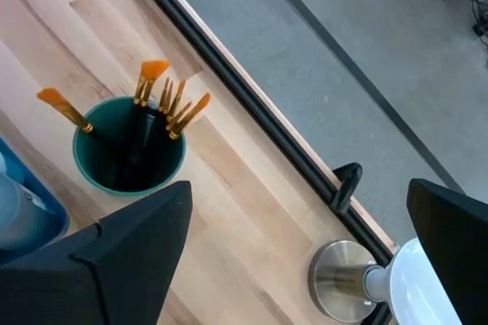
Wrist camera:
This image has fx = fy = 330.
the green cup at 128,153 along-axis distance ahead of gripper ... 202 mm.
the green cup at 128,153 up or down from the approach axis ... Down.
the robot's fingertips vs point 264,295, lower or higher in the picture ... Higher.
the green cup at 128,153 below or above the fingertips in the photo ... Above.
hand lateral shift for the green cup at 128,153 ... Left: 157 mm.
